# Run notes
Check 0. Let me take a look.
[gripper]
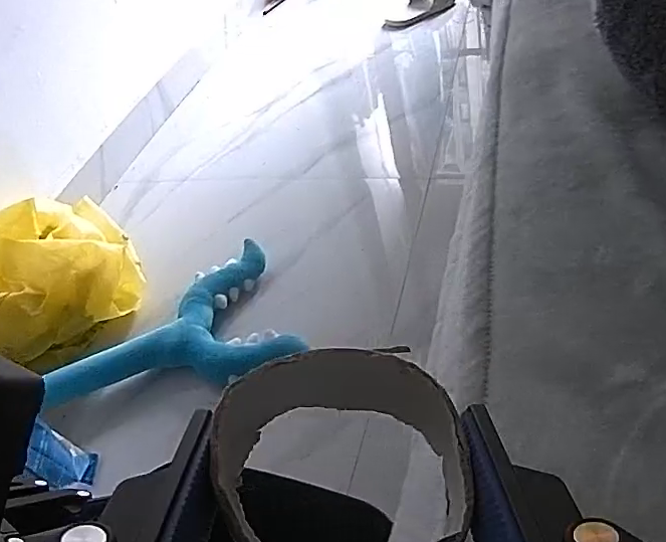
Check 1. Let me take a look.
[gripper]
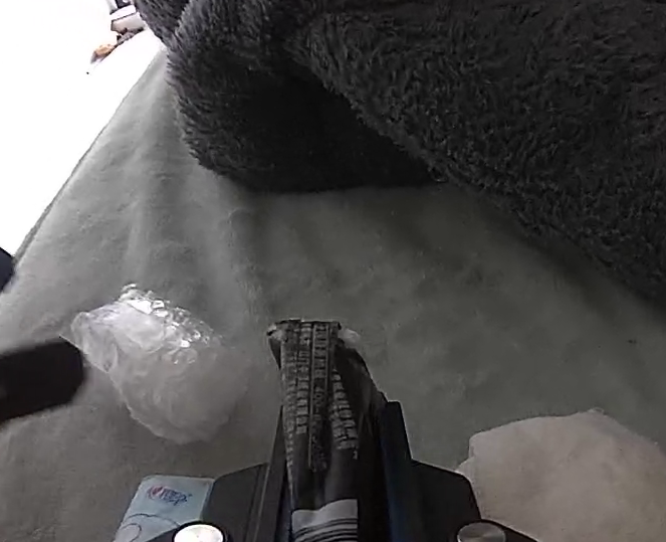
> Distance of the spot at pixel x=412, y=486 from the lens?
8.6 cm
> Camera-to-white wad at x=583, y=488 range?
11.9 cm
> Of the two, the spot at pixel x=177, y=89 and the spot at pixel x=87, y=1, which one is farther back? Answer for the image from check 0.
The spot at pixel x=177, y=89
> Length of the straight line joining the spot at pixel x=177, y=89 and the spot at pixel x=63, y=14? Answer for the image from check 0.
43.9 cm
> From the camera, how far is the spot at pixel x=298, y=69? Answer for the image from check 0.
152.6 cm
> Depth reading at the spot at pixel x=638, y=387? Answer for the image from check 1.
17.4 cm
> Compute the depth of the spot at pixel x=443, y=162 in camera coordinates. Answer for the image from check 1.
20.3 cm
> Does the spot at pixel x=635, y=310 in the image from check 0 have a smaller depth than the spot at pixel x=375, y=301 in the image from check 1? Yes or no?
No
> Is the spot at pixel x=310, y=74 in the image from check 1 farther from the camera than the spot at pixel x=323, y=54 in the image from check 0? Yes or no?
No
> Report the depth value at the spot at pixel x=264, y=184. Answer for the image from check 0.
118.4 cm
